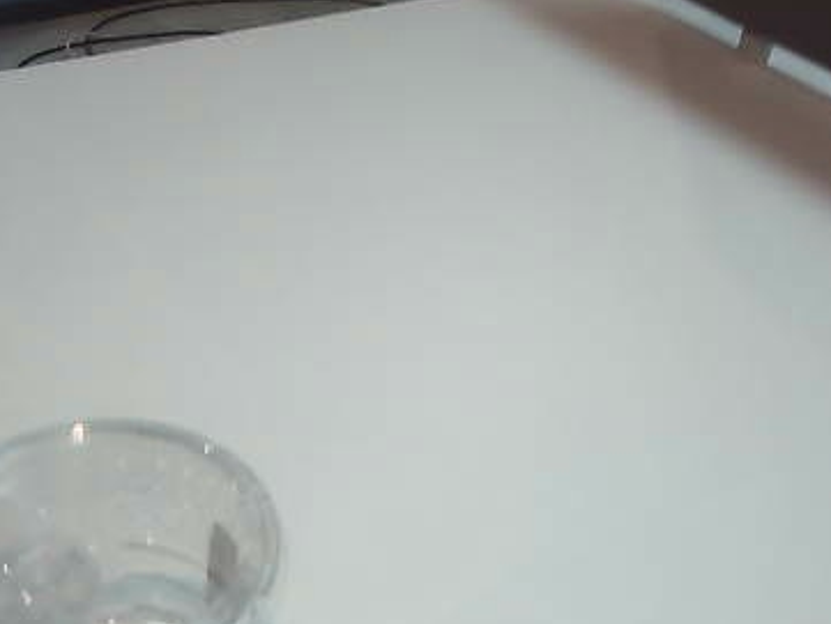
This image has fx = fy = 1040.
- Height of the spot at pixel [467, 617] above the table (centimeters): 0.0
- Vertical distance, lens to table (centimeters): 30.6
